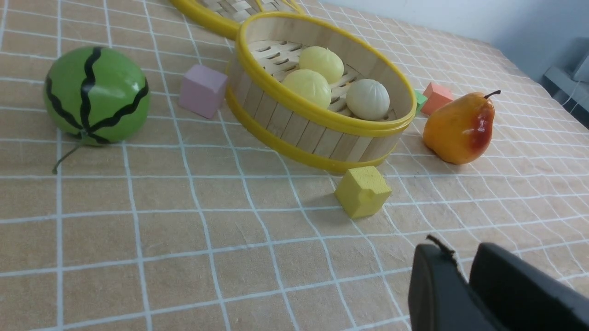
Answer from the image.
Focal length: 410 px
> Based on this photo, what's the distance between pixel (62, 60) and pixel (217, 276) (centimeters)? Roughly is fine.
19 centimeters
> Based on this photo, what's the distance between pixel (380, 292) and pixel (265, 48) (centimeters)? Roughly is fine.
32 centimeters
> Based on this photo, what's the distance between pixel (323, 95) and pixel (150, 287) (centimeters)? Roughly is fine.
25 centimeters
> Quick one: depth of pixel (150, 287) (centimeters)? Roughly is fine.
28 centimeters
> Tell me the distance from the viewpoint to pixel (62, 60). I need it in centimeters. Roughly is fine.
30 centimeters
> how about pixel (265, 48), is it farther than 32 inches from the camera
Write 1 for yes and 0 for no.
0
